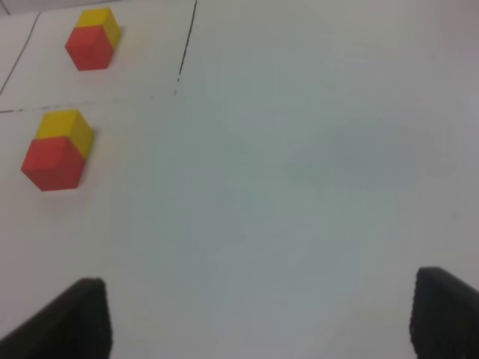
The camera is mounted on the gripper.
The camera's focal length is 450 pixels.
Question: How far am I from the yellow cube at <69, 123>, measured at the fingertips, in centimeters? Reply in plain English.
Answer: The gap is 41.1 cm.

Question: How far am I from the red cube at <54, 164>, measured at the fingertips, in centimeters? Reply in plain English.
Answer: The gap is 37.9 cm.

